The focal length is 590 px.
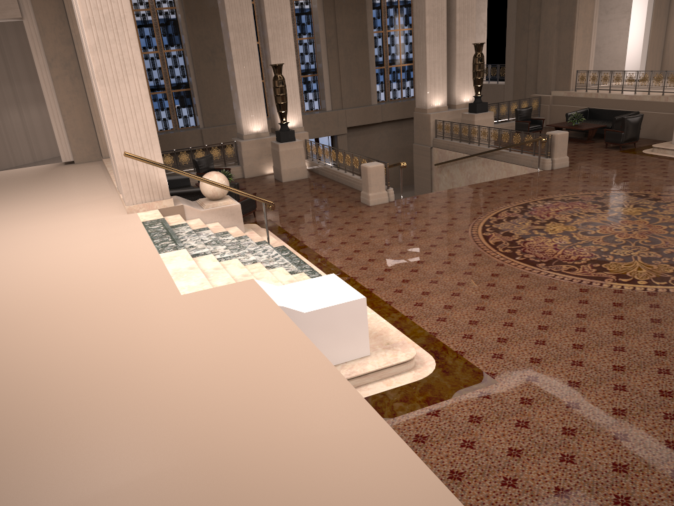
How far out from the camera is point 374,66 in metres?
24.7

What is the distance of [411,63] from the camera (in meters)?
25.9

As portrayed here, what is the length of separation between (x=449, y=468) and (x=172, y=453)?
2240mm

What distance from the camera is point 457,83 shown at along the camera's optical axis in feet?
61.2

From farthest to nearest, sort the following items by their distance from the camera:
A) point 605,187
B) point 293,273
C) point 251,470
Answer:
point 605,187 → point 293,273 → point 251,470

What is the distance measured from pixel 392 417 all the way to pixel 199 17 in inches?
773

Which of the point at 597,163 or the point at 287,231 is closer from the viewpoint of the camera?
the point at 287,231

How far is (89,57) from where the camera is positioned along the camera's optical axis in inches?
361

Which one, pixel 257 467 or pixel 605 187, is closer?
pixel 257 467

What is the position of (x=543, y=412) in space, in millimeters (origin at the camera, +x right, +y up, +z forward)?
(1847, -1426, 5140)

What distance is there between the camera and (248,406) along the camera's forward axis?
3897mm

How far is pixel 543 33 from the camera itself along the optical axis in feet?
65.8

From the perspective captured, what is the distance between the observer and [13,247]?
322 inches

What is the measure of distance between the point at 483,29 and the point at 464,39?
6.35 metres

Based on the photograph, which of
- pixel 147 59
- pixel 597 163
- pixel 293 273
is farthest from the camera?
pixel 147 59

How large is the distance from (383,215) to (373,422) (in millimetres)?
8343

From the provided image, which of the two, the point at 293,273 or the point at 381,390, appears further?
the point at 293,273

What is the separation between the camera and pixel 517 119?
737 inches

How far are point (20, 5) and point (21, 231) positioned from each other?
24.0 ft

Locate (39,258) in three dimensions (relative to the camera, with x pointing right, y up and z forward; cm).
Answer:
(-383, -8, 759)

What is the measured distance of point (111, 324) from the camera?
540cm

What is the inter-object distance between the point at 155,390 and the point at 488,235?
7117mm

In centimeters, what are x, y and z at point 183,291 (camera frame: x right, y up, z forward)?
(-158, -40, 605)
